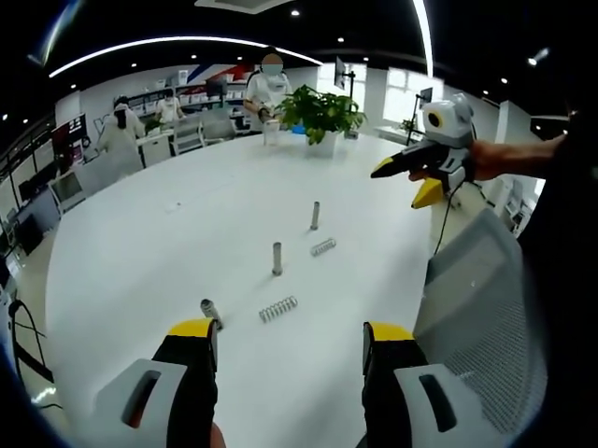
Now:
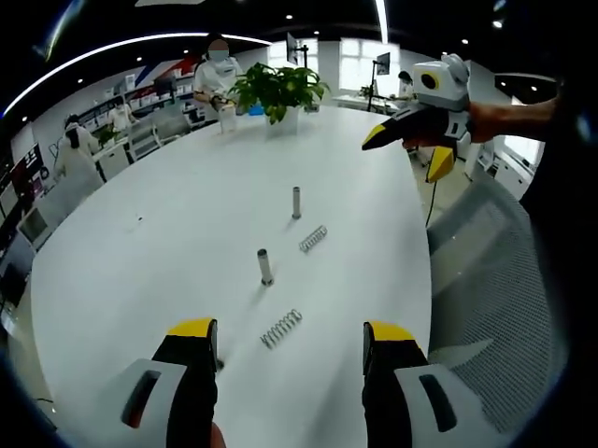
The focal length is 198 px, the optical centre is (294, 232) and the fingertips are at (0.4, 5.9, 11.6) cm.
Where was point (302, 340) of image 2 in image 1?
[294, 321]
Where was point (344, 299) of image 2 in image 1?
[337, 298]
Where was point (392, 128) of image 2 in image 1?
[399, 161]
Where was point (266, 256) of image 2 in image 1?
[280, 249]
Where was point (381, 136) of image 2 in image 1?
[389, 167]
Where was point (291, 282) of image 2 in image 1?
[298, 277]
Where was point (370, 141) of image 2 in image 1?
[378, 170]
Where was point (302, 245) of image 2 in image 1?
[312, 250]
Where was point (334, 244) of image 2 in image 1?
[341, 254]
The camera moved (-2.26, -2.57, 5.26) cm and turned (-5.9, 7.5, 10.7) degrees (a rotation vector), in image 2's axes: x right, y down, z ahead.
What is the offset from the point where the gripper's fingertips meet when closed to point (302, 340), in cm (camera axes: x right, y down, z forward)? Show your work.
Match in image 1: (294, 321)
Lens distortion: too large to triangulate
Depth ≈ 19.4 cm
Right of the camera ≈ 1.0 cm
Down from the camera ≈ 11.9 cm
Offset = (right, down, depth) - fingertips = (1.0, 11.9, 19.4) - (0.4, 5.9, 11.6) = (0.6, 6.0, 7.8) cm
If I closed now, would that point be between the fingertips? no
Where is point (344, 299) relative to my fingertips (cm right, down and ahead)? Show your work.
Match in image 1: (337, 298)
Lens distortion: small
With the camera's turn undone = (337, 298) rotated by (5.9, -7.5, -10.7) degrees = (319, 269)
Disparity in y = 269 - 299 = -30 px
Pixels from centre = 269 - 232 = 37 px
Depth = (focal length · move down - pixels from centre · move ahead) / disparity = (198 · (-2.57) - 37 · 5.26) / (-30) = (-508.86 - 194.62) / (-30) = -703.48 / (-30) = 23.4 cm
Right of the camera ≈ 6.4 cm
Down from the camera ≈ 8.4 cm
Offset = (right, down, depth) - fingertips = (6.4, 8.4, 23.4) - (0.4, 5.9, 11.6) = (6.0, 2.5, 11.8) cm
If I closed now, would that point be between the fingertips? no
